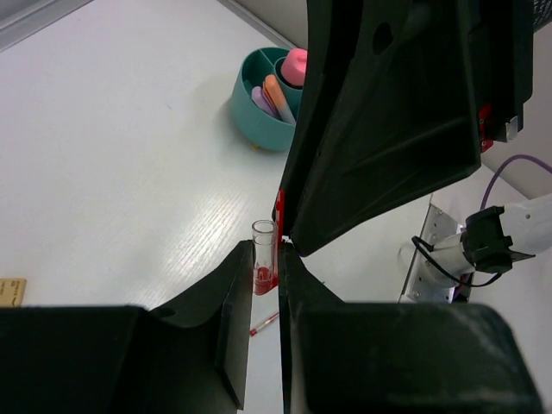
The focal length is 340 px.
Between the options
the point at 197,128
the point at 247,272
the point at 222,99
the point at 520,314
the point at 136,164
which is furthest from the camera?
the point at 520,314

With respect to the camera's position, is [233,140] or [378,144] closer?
[378,144]

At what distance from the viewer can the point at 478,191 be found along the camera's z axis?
72.8 centimetres

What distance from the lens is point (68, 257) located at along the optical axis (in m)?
0.404

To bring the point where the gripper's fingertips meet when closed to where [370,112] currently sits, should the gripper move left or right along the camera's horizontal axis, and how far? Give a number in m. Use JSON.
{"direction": "right", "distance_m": 0.039}

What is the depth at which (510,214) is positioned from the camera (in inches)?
17.84

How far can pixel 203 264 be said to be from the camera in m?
0.459

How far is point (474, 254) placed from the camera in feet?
1.611

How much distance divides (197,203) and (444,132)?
40.2 centimetres

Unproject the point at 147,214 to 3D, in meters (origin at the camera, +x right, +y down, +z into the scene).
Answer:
(-0.178, 0.010, 0.457)

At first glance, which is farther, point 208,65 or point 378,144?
point 208,65

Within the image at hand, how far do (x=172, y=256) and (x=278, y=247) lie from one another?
344 mm

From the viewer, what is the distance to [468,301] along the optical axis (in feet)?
1.968

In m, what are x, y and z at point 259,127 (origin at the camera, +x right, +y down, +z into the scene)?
(-0.030, -0.119, 0.503)

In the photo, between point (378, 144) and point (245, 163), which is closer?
point (378, 144)

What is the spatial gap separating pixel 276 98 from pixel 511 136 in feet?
1.212

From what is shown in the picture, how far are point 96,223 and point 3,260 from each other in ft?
0.331

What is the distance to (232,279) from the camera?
99 mm

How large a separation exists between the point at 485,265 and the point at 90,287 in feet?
1.743

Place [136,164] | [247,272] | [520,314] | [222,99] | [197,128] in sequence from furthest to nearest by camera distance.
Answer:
[520,314] > [222,99] > [197,128] > [136,164] > [247,272]

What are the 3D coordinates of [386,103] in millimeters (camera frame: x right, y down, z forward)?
(39, -38, 122)

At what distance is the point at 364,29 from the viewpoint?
0.110 metres

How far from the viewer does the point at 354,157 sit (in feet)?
0.414

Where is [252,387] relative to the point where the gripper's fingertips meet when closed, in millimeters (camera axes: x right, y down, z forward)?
(-26, 201, 260)

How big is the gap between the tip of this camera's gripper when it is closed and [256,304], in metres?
0.336

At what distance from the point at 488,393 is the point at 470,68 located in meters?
0.113

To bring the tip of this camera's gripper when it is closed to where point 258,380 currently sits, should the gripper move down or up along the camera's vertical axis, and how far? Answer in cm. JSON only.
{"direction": "down", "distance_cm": 20.3}
